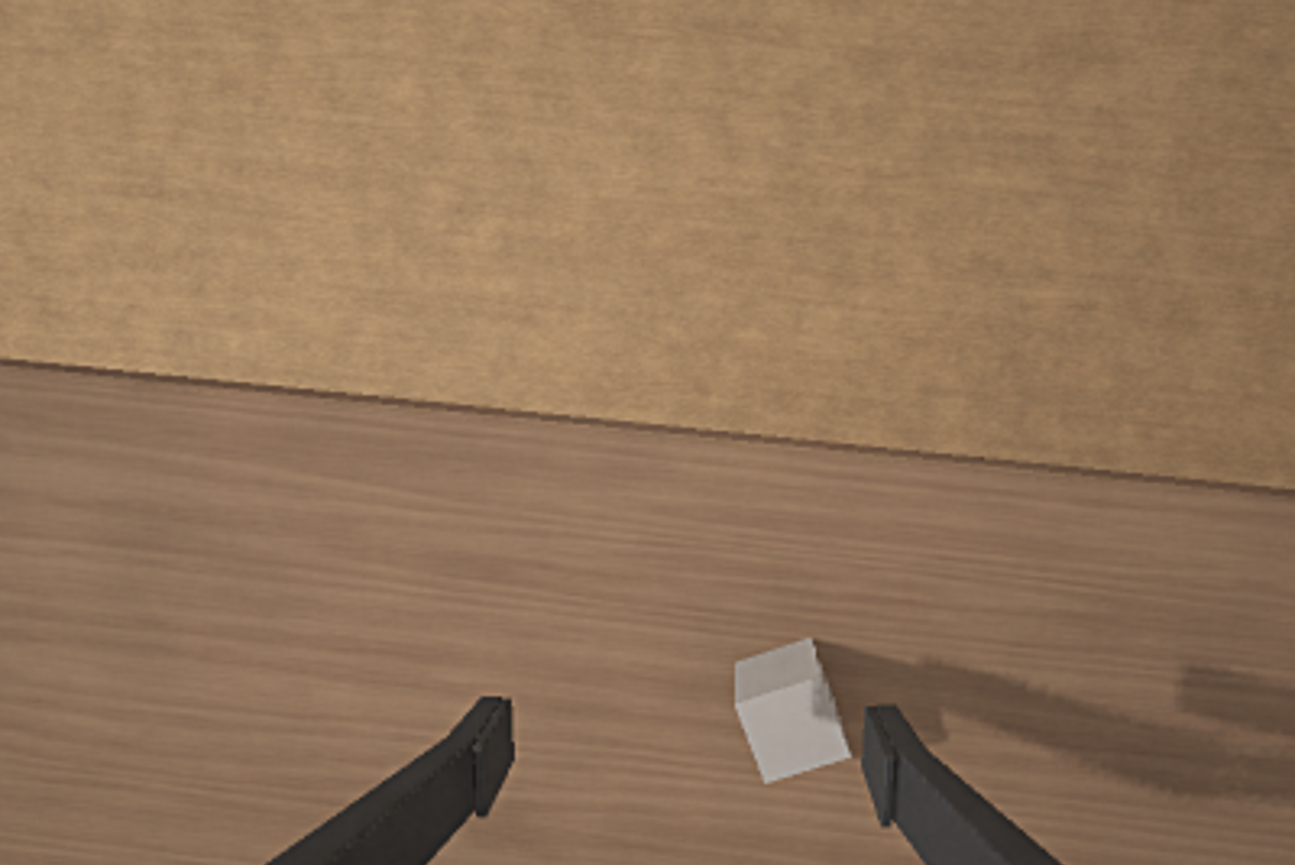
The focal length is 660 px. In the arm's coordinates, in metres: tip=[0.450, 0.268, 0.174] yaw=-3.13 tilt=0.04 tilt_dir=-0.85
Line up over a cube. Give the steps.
Cube: pixel (788, 711)
Going straight down, the gripper lands at: (705, 595)
Offset right in the image ≈ 0.030 m
Offset up in the image ≈ -0.028 m
Image right, in the arm's axes = (cos(yaw), sin(yaw)) = (cos(-3.13), sin(-3.13)) = (-1.000, -0.012)
Image up, in the arm's axes = (-sin(yaw), cos(yaw)) = (0.012, -1.000)
Move = offset right · image right + offset up · image up = 0.030 · (-1.000, -0.012) + (-0.028) · (0.012, -1.000) = (-0.030, 0.028) m
Goal = tip + move = (0.450, 0.268) + (-0.030, 0.028) = (0.420, 0.296) m
Distance to move = √((-0.030)² + 0.028²) = 0.041 m
Lined up before moving (within 0.02 m)? 0.041 ≥ 0.02, so no
